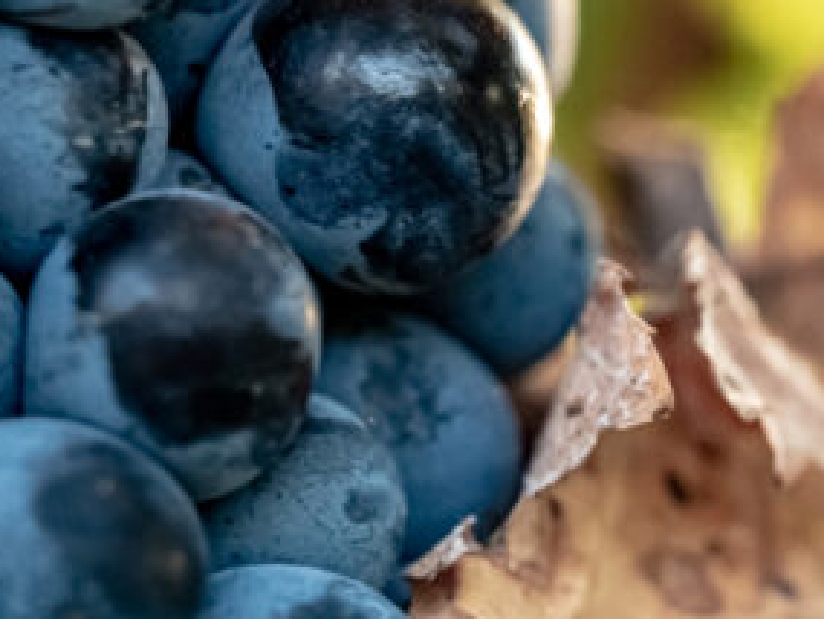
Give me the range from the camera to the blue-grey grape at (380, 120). 12.7 cm.
